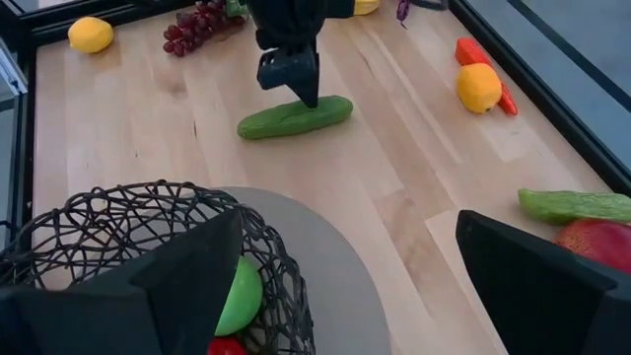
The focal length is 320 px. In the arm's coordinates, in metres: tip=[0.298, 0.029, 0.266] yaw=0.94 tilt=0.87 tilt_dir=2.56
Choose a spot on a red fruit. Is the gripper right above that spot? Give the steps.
Red fruit: pixel (596, 238)
Where the gripper would land: (340, 314)
Gap right in the picture ≈ 0.257 m
Gap up in the picture ≈ 0.060 m
Picture right, in the arm's axes = (cos(yaw), sin(yaw)) = (cos(0.94), sin(0.94)) = (0.590, 0.808)
Picture up, in the arm's axes = (-sin(yaw), cos(yaw)) = (-0.808, 0.590)
Move = gap right · picture right + gap up · picture up = 0.257 · (0.590, 0.808) + 0.060 · (-0.808, 0.590) = (0.103, 0.243) m
Goal = tip + move = (0.298, 0.029) + (0.103, 0.243) = (0.401, 0.272) m
Distance to move = √(0.103² + 0.243²) = 0.264 m
Lined up (within 0.02 m)? 0.264 ≥ 0.02, so no
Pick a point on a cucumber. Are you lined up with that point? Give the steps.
Cucumber: pixel (288, 119)
Where the gripper would land: (340, 314)
Gap right in the picture ≈ -0.062 m
Gap up in the picture ≈ 0.241 m
Picture right, in the arm's axes = (cos(yaw), sin(yaw)) = (cos(0.94), sin(0.94)) = (0.590, 0.808)
Picture up, in the arm's axes = (-sin(yaw), cos(yaw)) = (-0.808, 0.590)
Move = gap right · picture right + gap up · picture up = -0.062 · (0.590, 0.808) + 0.241 · (-0.808, 0.590) = (-0.231, 0.092) m
Goal = tip + move = (0.298, 0.029) + (-0.231, 0.092) = (0.067, 0.121) m
Distance to move = √((-0.231)² + 0.092²) = 0.249 m
Lined up (within 0.02 m)? 0.249 ≥ 0.02, so no
